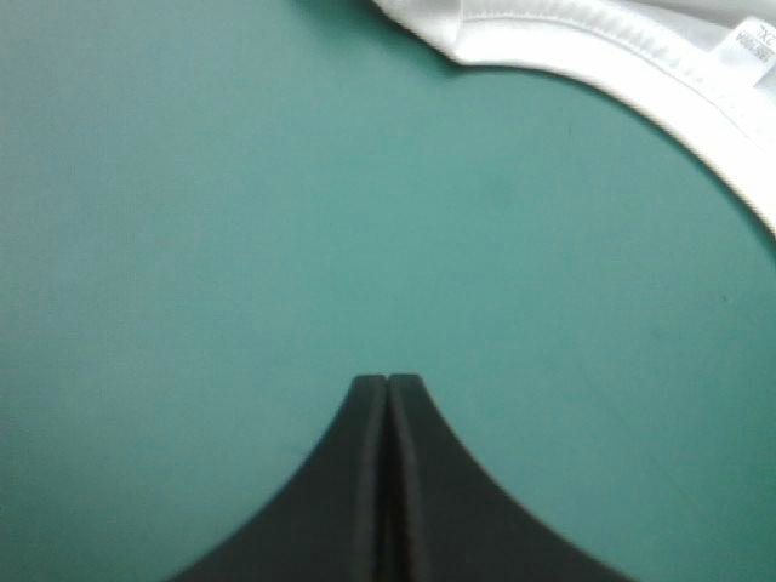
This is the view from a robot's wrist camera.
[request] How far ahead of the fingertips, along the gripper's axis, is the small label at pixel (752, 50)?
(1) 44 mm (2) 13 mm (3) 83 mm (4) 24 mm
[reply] 3
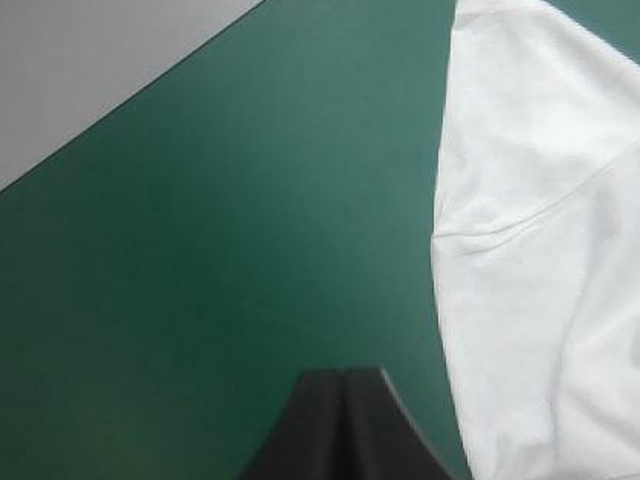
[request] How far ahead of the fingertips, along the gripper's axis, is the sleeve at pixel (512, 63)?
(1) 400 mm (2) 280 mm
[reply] 1
